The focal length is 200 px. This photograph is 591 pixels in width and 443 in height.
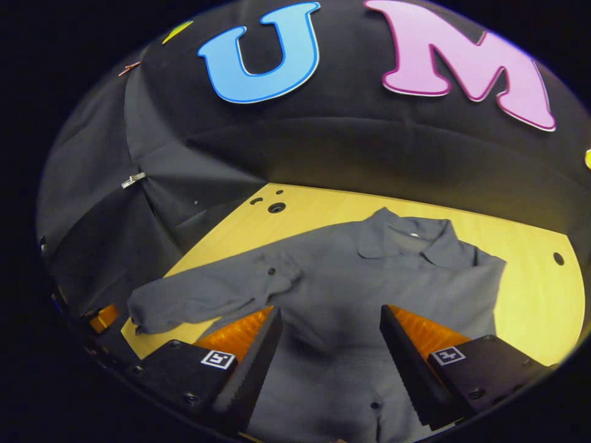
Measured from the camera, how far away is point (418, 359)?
0.057 meters

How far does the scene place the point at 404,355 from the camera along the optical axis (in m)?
0.067

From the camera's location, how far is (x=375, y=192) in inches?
20.15

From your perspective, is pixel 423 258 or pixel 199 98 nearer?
pixel 423 258

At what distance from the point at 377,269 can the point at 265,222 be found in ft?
1.072

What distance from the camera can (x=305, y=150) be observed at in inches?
18.95

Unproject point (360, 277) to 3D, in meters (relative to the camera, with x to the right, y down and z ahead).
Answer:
(0.111, 0.112, 0.315)

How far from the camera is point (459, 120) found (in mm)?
218

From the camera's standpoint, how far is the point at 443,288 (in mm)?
245

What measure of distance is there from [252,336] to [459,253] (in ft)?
1.322

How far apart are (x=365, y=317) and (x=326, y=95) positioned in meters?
0.456

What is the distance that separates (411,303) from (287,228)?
0.342 metres

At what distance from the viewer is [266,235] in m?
0.484

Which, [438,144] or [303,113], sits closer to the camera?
[438,144]

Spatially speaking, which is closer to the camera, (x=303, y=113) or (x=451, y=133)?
(x=451, y=133)

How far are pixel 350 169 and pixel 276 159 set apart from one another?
0.220 m

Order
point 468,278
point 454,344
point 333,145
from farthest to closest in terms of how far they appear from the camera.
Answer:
point 333,145
point 468,278
point 454,344

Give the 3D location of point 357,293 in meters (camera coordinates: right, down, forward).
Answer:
(0.098, 0.133, 0.290)

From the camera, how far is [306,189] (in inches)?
24.96

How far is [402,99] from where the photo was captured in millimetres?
250

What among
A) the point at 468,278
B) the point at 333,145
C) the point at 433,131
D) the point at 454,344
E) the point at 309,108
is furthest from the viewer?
the point at 333,145

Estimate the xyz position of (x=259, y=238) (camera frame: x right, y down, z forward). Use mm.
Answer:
(-90, 47, 483)

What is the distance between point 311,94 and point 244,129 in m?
0.220
